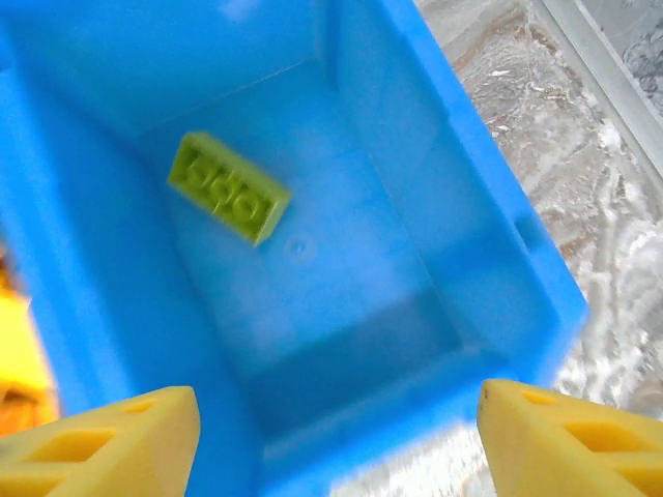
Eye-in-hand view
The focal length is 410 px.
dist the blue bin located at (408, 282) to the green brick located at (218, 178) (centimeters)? I'd say 12.2 centimeters.
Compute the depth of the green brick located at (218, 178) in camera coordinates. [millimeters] That's 209 millimeters.
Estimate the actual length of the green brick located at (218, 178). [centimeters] Best guess, 6.5 centimeters.
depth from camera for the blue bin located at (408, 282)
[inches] 9.4 inches from the camera.
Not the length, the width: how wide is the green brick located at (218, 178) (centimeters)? Something like 3.3 centimeters.
